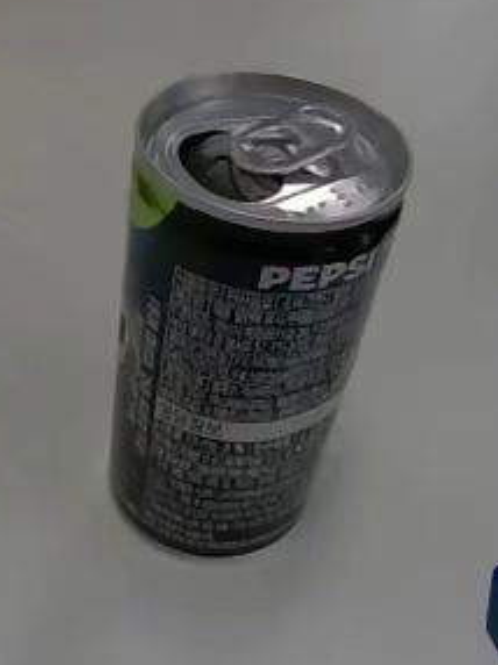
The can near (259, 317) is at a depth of 16.7 cm.
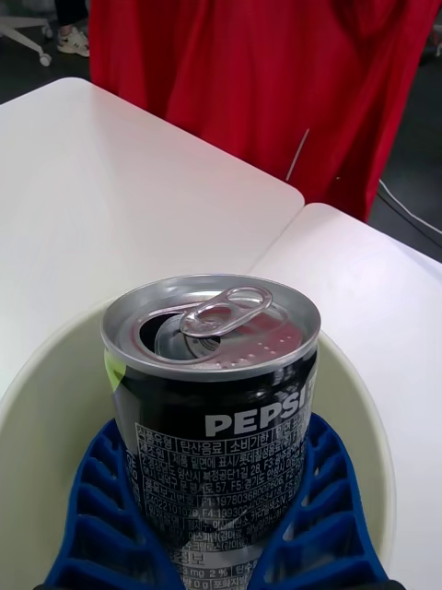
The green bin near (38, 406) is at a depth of 21.1 cm.
